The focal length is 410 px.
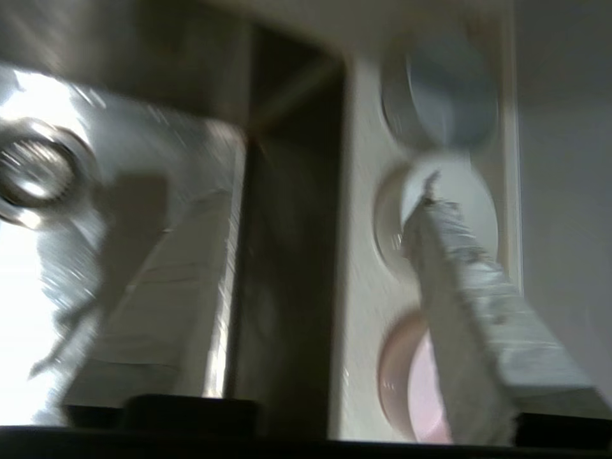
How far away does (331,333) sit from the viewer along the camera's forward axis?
0.355 metres

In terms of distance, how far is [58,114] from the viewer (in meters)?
0.462

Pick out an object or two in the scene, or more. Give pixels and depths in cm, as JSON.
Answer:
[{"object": "sink", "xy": [62, 190], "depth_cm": 45.5}]

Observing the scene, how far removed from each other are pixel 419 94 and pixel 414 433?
30.6 centimetres

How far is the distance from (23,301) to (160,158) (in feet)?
0.743

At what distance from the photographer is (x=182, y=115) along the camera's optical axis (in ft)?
1.702

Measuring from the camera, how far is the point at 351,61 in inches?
15.49

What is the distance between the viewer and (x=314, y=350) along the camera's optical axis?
14.62 inches

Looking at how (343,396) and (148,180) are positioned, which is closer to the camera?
(343,396)

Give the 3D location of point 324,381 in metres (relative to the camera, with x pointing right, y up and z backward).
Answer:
(0.015, -0.130, -0.351)

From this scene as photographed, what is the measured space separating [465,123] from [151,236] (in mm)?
376

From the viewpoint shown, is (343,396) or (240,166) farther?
(240,166)

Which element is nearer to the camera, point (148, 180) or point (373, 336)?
point (373, 336)

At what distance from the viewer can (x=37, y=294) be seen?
0.424 meters

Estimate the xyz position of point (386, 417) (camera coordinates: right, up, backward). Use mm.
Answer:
(68, -159, -351)

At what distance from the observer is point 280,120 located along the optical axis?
497 mm

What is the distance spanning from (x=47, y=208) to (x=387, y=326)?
0.387 meters

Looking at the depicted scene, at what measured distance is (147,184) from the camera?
1.657 feet
